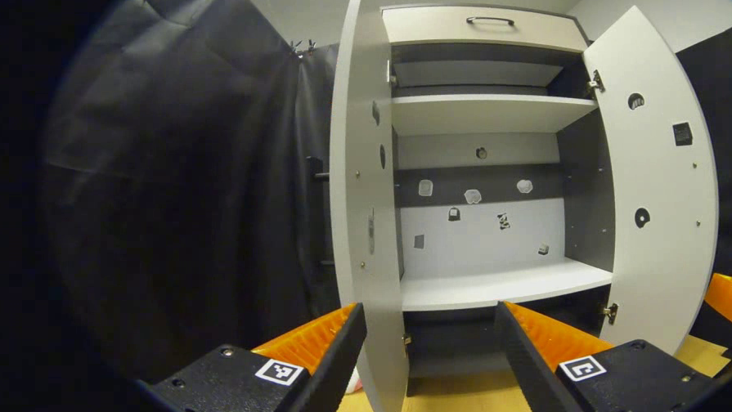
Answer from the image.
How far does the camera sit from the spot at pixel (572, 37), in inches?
Roughly 4.0 inches
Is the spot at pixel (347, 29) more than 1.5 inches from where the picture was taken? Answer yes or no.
Yes
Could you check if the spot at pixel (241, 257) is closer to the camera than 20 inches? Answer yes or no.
Yes
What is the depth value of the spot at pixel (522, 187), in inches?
Roughly 7.8 inches
